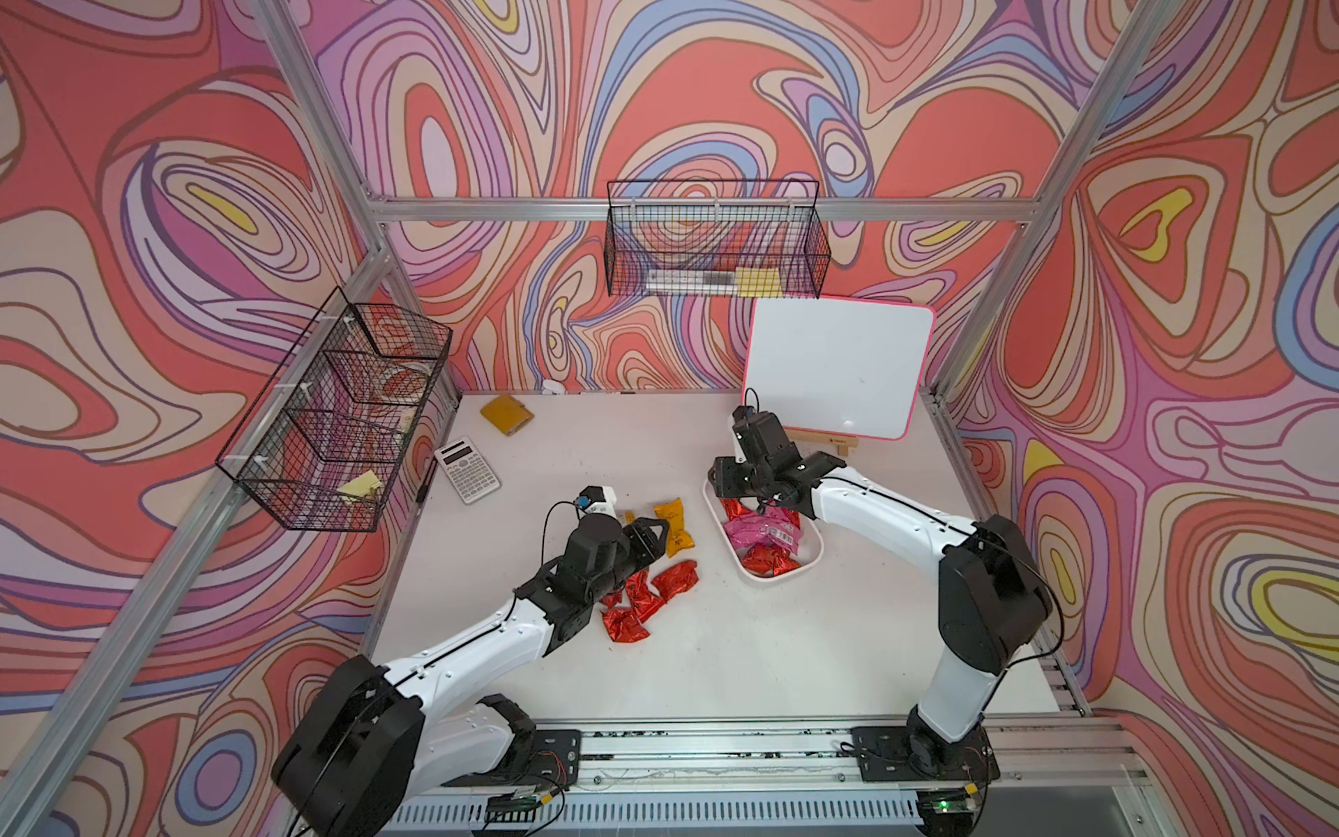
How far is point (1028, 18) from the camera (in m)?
0.73
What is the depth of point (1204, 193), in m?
0.64
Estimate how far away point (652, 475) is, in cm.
107.5
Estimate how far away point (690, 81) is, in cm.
78.9
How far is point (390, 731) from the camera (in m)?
0.41
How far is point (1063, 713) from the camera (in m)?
0.80
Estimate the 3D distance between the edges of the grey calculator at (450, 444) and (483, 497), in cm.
15.6
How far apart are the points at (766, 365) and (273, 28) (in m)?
0.92
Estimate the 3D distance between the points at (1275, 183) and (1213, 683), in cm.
59.3
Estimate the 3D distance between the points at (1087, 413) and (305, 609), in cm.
126.2
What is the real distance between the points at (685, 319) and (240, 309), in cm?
74.9
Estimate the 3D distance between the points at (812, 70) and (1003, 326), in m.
0.62
